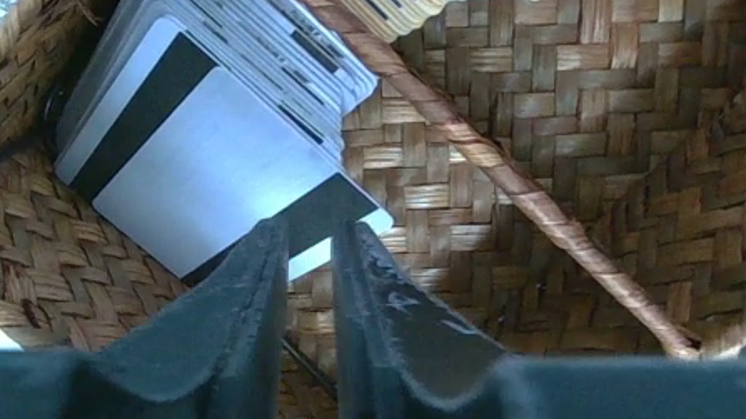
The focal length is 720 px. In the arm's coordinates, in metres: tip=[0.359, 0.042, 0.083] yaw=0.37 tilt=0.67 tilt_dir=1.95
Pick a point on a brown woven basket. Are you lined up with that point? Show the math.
Brown woven basket: at (635, 151)
Going straight down, the gripper lands at: (313, 207)
Gap right in the image ≈ 0.097 m
Gap up in the image ≈ 0.003 m
Image right, in the arm's axes = (cos(yaw), sin(yaw)) = (cos(0.37), sin(0.37)) = (0.932, 0.362)
Image up, in the arm's axes = (-sin(yaw), cos(yaw)) = (-0.362, 0.932)
Move = gap right × image right + gap up × image up = 0.097 × (0.932, 0.362) + 0.003 × (-0.362, 0.932) = (0.089, 0.038) m
New position = tip + move = (0.359, 0.042) + (0.089, 0.038) = (0.448, 0.080) m
Length of the move = √(0.089² + 0.038²) = 0.097 m
Lined up (within 0.02 m)? 0.097 ≥ 0.02, so no
